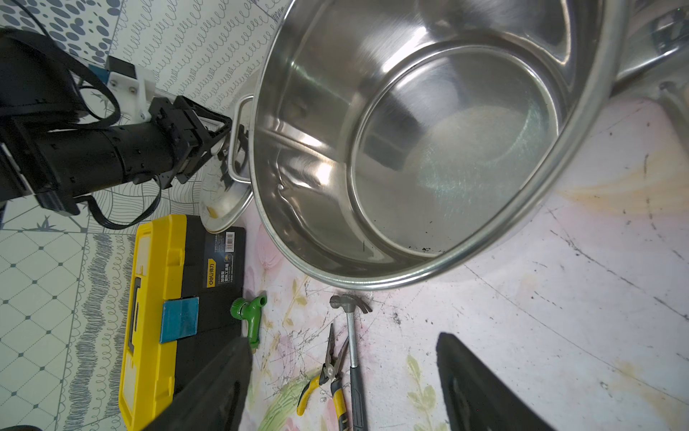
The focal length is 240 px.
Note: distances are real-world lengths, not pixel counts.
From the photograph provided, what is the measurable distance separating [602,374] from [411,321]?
0.160 metres

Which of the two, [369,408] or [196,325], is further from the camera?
[196,325]

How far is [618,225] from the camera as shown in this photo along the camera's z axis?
194 millimetres

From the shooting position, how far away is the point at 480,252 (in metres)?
0.110

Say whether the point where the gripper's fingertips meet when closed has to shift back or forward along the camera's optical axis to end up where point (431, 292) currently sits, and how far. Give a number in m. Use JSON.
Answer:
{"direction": "forward", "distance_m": 0.188}

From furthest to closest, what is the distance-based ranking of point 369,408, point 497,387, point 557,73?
point 369,408
point 557,73
point 497,387

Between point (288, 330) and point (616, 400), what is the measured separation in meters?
0.405

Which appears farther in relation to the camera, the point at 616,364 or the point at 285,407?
the point at 285,407

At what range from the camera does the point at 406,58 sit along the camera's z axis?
31.3cm

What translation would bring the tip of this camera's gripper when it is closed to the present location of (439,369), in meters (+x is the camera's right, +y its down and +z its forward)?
(0.039, 0.009, 0.001)

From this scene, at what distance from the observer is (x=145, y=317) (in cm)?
41.6

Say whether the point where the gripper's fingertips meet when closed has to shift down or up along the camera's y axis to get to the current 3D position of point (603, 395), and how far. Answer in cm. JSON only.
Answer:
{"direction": "down", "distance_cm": 8.6}

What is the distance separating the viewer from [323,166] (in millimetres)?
329

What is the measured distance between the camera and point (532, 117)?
0.769ft

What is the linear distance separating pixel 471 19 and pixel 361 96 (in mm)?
148

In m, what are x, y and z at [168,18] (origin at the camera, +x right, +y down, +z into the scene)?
(-0.314, -0.324, 0.437)

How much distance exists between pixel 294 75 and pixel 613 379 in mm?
381

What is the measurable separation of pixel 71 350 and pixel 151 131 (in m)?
0.506

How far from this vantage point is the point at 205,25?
1.479 feet

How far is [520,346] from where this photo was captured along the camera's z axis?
8.88 inches

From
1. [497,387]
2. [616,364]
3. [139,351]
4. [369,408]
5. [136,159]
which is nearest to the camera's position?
[497,387]

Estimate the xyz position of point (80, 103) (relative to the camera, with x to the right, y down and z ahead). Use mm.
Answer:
(-240, -92, 222)

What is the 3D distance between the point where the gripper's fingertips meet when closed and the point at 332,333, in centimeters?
29.8

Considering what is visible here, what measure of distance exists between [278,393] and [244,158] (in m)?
0.400

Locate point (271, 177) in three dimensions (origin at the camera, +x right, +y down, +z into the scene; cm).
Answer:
(-7.3, -3.3, 25.5)

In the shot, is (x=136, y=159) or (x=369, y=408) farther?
(x=369, y=408)

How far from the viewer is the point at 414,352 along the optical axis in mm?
289
